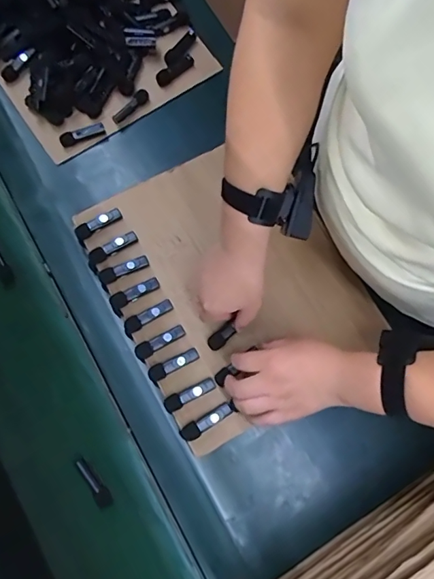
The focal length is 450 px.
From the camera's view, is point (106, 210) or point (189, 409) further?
point (106, 210)

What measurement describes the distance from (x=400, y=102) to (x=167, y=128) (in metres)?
0.471

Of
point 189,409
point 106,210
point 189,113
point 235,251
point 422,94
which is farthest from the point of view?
point 189,113

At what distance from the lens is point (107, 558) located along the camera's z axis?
65.5 cm

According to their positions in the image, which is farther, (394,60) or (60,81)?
(60,81)

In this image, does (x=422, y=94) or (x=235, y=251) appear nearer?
(x=422, y=94)

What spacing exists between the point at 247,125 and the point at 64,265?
36.5 centimetres

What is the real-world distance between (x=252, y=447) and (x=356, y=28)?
18.35 inches

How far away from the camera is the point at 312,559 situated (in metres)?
0.526

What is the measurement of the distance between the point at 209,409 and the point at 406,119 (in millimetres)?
405

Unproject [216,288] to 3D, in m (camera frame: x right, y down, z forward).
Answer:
(0.000, -0.001, 0.491)

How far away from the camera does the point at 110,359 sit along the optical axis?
1.956 feet

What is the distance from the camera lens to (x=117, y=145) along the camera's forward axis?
653 mm

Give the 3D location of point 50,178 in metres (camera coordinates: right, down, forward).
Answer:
(-0.239, -0.159, 0.645)

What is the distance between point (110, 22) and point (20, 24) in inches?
5.21

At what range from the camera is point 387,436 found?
57.0 cm

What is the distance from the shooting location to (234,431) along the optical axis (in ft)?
1.781

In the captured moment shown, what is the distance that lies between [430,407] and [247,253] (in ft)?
0.735

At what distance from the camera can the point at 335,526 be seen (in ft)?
1.802

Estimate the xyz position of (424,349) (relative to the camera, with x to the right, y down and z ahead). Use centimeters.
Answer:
(19.5, 5.6, 42.2)

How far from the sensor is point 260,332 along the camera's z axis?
57.1cm

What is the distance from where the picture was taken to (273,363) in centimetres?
46.6

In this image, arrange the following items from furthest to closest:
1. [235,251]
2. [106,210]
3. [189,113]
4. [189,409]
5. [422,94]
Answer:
[189,113] → [106,210] → [189,409] → [235,251] → [422,94]
